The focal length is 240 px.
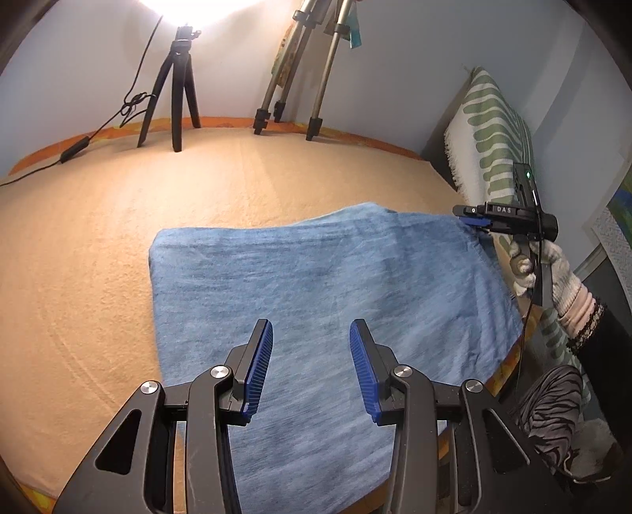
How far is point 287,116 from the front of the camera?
436 millimetres

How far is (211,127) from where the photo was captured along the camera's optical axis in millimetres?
362

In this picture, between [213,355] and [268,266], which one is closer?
[213,355]

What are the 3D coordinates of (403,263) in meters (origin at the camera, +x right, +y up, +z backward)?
(0.103, 0.000, -0.260)

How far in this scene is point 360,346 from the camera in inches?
3.93

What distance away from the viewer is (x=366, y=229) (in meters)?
0.272

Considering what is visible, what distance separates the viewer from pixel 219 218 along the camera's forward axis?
241 mm

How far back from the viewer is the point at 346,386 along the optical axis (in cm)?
16.1

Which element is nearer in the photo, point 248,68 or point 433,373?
point 433,373

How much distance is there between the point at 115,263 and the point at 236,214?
0.139 meters

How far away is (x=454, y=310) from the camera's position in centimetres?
23.4

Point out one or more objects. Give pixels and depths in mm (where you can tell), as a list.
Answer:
- taller tripod [330,68]
- cable [71,152]
- green-and-white throw [490,131]: 433 mm
- small tripod [177,91]: 226 mm

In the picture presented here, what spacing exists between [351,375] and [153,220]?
234 mm

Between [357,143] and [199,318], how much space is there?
20.00 inches

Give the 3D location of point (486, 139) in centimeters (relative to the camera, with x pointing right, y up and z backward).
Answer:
(44.7, 31.9, -44.7)

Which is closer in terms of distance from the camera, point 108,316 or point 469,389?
point 469,389

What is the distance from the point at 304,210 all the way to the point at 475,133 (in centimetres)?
54.0

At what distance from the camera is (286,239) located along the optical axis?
222mm
